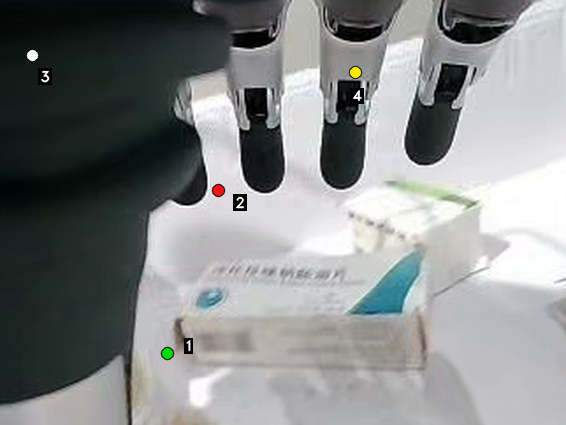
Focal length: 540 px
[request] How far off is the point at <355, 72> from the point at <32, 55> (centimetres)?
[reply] 9.9
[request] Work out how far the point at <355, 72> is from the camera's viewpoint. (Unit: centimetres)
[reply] 13.7
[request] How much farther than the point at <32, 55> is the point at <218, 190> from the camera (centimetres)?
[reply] 30.0
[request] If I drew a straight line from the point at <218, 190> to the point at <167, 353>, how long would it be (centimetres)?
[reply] 10.8
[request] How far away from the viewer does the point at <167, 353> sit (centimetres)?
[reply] 29.3
